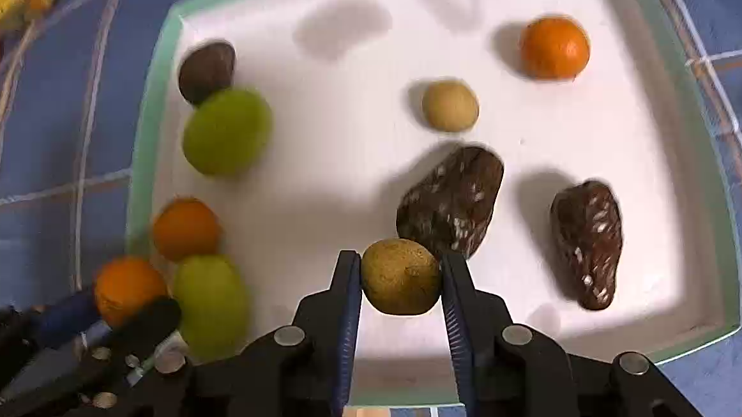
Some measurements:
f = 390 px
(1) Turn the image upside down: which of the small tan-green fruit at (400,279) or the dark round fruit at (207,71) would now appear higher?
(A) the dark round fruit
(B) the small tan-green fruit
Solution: B
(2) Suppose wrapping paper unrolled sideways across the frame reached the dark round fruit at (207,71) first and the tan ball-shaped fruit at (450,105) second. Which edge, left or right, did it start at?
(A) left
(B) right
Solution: A
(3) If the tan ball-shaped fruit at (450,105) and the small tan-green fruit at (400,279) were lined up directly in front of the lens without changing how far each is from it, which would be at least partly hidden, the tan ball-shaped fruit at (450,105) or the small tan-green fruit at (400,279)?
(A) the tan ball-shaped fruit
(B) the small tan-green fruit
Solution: A
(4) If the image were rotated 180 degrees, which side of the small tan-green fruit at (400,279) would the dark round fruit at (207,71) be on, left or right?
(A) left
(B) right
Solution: B
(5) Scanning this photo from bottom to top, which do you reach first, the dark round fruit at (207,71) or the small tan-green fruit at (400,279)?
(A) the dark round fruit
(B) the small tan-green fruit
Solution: B
